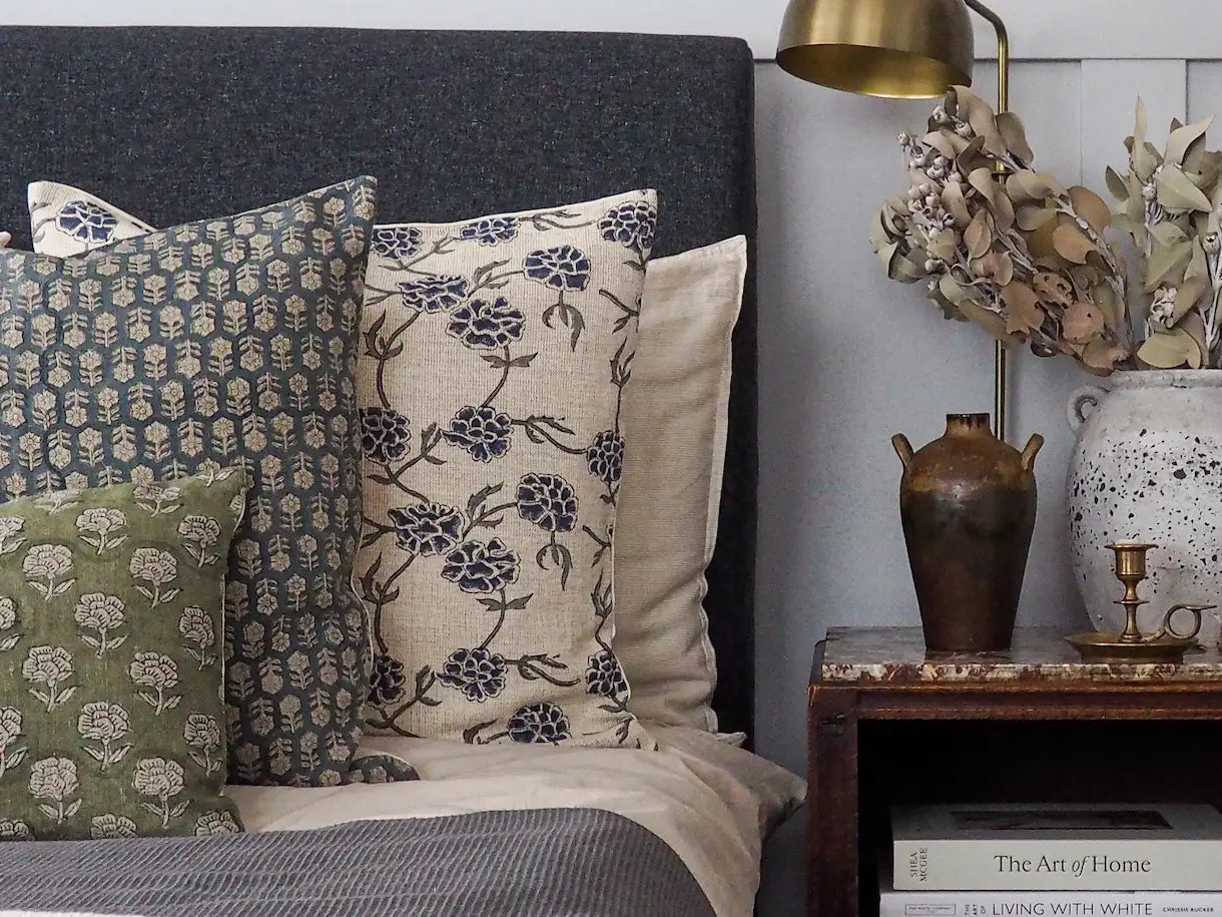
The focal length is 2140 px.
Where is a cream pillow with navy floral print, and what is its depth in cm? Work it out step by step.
Location: (479, 460)
Edges: (427, 230), (548, 738)
Size in the image = √((548 - 427)² + (738 - 230)²) = 522 px
True size ≈ 37.6 cm
Distance = focal length · true size / size in the image = 2140 · 37.6 / 522 = 154.1 cm
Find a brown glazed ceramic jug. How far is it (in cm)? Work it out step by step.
Location: (968, 531)
Edges: (968, 650), (972, 412)
Size in the image = √((972 - 968)² + (650 - 412)²) = 238 px
True size ≈ 18.1 cm
Distance = focal length · true size / size in the image = 2140 · 18.1 / 238 = 162.7 cm
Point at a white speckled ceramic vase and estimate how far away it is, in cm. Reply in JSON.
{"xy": [1190, 493], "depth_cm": 167.7}
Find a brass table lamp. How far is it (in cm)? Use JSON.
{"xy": [892, 42], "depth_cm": 168.9}
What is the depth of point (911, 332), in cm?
194.1
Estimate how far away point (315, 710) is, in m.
1.432
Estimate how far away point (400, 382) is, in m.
1.536
